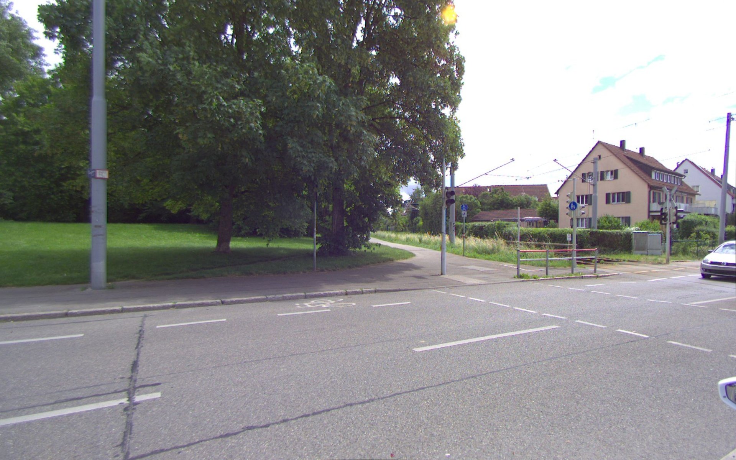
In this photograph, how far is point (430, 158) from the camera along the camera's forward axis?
51.5ft

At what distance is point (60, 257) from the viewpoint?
12743mm

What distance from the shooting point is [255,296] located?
8404 mm

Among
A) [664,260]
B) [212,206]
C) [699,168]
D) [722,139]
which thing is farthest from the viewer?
[699,168]

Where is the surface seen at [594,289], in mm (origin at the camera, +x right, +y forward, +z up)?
(6204, 10472, -1516)

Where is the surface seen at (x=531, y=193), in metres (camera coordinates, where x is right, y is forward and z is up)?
(31.26, 73.48, 7.38)

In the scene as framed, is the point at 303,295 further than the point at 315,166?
No

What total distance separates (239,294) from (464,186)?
7030 centimetres

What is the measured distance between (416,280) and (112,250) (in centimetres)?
1241

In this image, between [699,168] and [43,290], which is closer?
[43,290]

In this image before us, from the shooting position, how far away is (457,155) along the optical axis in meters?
16.5

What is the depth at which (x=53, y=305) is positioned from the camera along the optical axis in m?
6.96

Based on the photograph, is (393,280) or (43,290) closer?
(43,290)

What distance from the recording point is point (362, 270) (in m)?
12.9

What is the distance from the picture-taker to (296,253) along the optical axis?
1626cm

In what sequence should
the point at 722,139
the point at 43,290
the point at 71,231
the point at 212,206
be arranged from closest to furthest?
the point at 43,290
the point at 212,206
the point at 71,231
the point at 722,139

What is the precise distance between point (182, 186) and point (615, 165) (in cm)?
4950

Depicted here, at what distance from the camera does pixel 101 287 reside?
8610 mm

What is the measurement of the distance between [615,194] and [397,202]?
1603 inches

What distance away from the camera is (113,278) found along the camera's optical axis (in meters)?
10.4

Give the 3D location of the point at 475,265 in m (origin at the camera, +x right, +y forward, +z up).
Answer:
(4.33, 15.58, -1.32)

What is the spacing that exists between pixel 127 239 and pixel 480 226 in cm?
3891

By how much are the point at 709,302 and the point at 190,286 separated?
1212 centimetres
